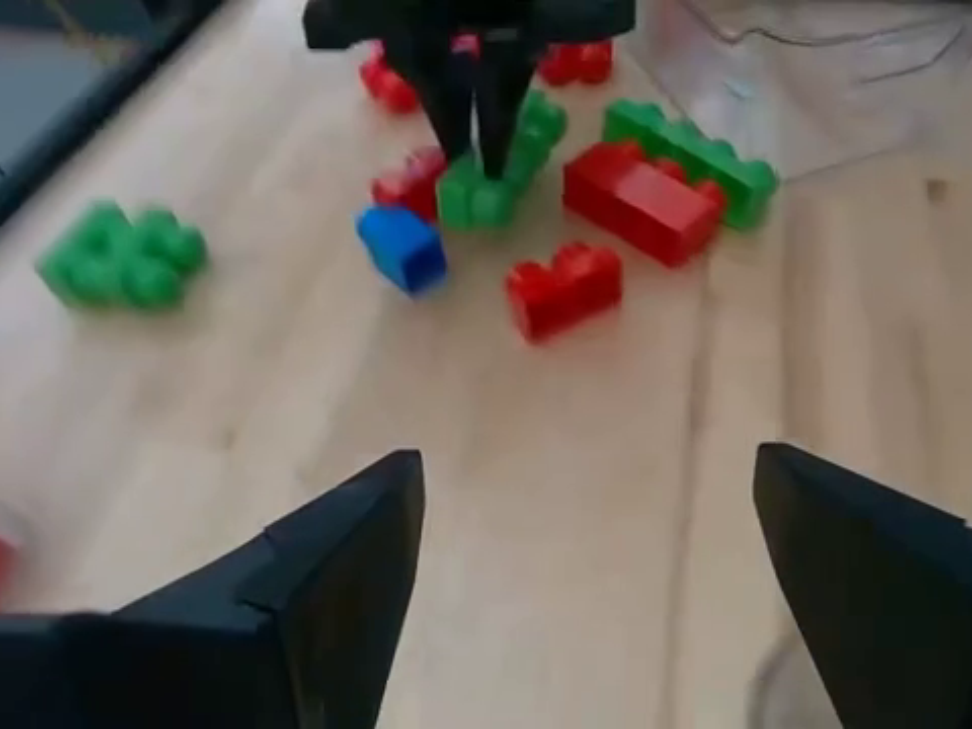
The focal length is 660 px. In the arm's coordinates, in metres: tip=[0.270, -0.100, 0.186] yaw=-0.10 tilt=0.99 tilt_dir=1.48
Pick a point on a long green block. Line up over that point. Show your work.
Long green block: pixel (634, 120)
Spot straight below the gripper: (552, 711)
Error right in the picture ≈ 0.064 m
Error up in the picture ≈ 0.359 m
Picture right, in the arm's axes = (cos(yaw), sin(yaw)) = (cos(-0.10), sin(-0.10)) = (0.995, -0.100)
Picture up, in the arm's axes = (-sin(yaw), cos(yaw)) = (0.100, 0.995)
Move = error right * picture right + error up * picture up = 0.064 * (0.995, -0.100) + 0.359 * (0.100, 0.995) = (0.100, 0.351) m
Goal = tip + move = (0.270, -0.100) + (0.100, 0.351) = (0.370, 0.251) m
Distance to move = sqrt(0.100^2 + 0.351^2) = 0.365 m
Already lined up (within 0.02 m)? 0.365 >= 0.02, so no
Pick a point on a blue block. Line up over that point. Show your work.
Blue block: pixel (401, 241)
Spot straight below the gripper: (552, 711)
Error right in the picture ≈ -0.085 m
Error up in the picture ≈ 0.248 m
Picture right, in the arm's axes = (cos(yaw), sin(yaw)) = (cos(-0.10), sin(-0.10)) = (0.995, -0.100)
Picture up, in the arm's axes = (-sin(yaw), cos(yaw)) = (0.100, 0.995)
Move = error right * picture right + error up * picture up = -0.085 * (0.995, -0.100) + 0.248 * (0.100, 0.995) = (-0.060, 0.255) m
Goal = tip + move = (0.270, -0.100) + (-0.060, 0.255) = (0.210, 0.155) m
Distance to move = sqrt((-0.060)^2 + 0.255^2) = 0.262 m
Already lined up (within 0.02 m)? 0.262 >= 0.02, so no
